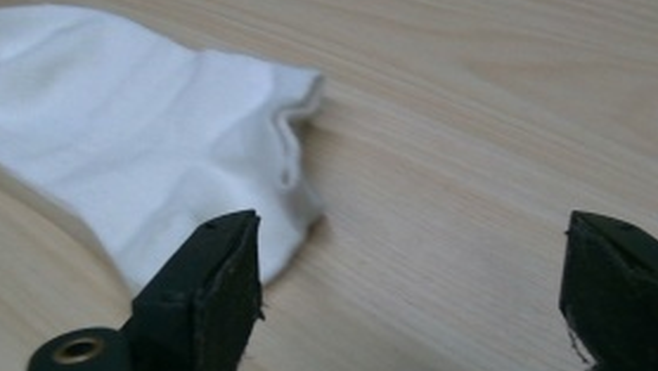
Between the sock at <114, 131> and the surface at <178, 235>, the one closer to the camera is the surface at <178, 235>.
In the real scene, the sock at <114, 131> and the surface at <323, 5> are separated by 10.6 cm, point to point.
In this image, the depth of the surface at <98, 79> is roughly 21.8 cm.
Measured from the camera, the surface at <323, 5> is 23.7 cm away.
